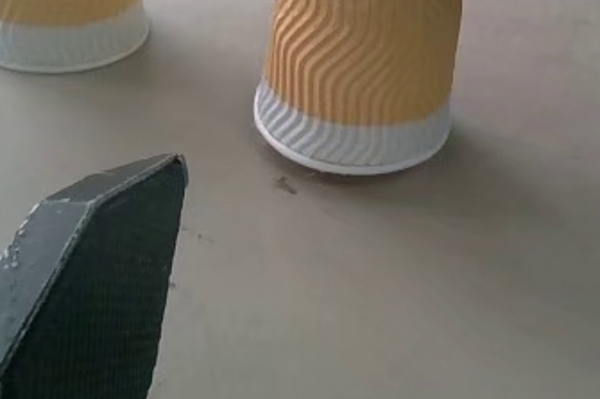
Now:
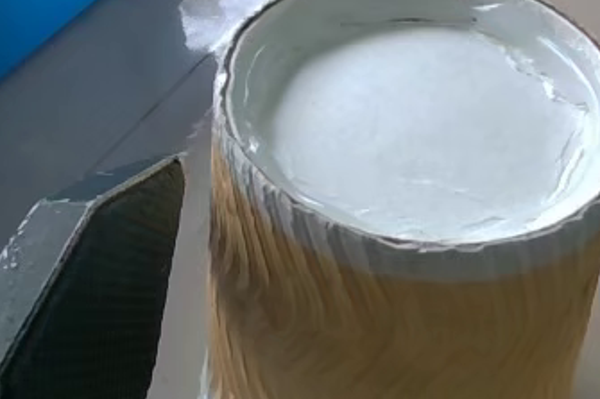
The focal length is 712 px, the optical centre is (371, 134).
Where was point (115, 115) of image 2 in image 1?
out of view
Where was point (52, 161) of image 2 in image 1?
out of view
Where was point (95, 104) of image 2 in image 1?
out of view
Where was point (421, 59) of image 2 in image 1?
out of view
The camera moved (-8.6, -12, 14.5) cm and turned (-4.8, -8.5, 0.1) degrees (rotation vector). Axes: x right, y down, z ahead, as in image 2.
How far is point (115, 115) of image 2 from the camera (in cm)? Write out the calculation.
Match in image 1: out of view, so can't triangulate
Estimated depth ≈ 20.3 cm
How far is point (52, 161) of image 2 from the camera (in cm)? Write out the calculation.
Match in image 1: out of view, so can't triangulate
Estimated depth ≈ 18.9 cm
